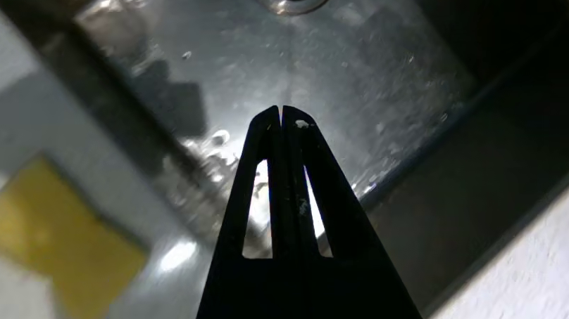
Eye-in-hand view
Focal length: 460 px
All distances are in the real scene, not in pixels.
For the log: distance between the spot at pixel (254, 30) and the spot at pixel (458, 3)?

about 25.0 cm

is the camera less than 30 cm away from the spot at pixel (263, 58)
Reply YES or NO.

NO

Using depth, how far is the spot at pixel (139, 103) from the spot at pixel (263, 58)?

about 15.1 cm

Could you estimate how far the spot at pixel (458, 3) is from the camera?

about 56.0 cm

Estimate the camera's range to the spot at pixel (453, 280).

about 34.4 cm

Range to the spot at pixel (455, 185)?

about 44.9 cm

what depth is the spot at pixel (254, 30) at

about 52.3 cm

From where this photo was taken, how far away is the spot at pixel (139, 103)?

about 50.6 cm

